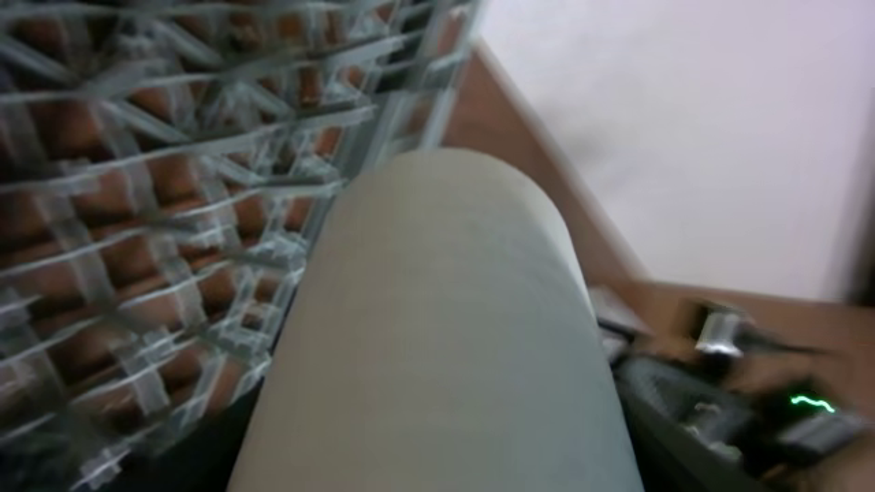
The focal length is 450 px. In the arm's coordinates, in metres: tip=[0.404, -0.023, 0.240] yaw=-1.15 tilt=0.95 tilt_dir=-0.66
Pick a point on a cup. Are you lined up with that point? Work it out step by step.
Cup: at (438, 315)
Going straight down, the gripper lands at: (436, 403)
Error right in the image: about -0.015 m
Error up in the image: about 0.023 m
Image right, in the arm's axes = (cos(yaw), sin(yaw)) = (cos(-1.15), sin(-1.15)) = (0.408, -0.913)
Image up, in the arm's axes = (-sin(yaw), cos(yaw)) = (0.913, 0.408)
Move = error right * image right + error up * image up = -0.015 * (0.408, -0.913) + 0.023 * (0.913, 0.408) = (0.015, 0.023) m
Goal = tip + move = (0.404, -0.023) + (0.015, 0.023) = (0.419, 0.000) m
Length of the move = sqrt(0.015^2 + 0.023^2) = 0.027 m
Lined up (within 0.02 m)? 0.027 >= 0.02, so no
